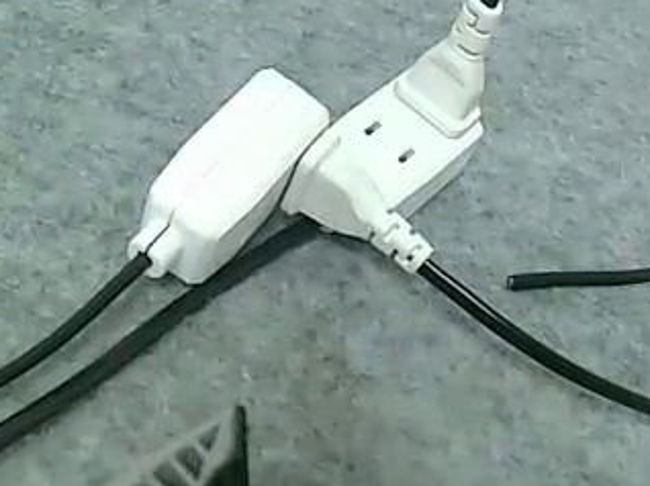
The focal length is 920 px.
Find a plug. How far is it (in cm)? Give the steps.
Position in the image: (219, 184)
Endpoints: (148, 270), (303, 91)
Size in the image = sqrt((303 - 148)^2 + (270 - 91)^2) = 237 px
Physical size ≈ 5.8 cm
Distance from the camera = focal length * physical size / size in the image = 920 * 5.8 / 237 = 22.5 cm
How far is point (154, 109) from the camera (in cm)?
25.8
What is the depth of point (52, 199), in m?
0.226
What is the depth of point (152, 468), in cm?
10.5
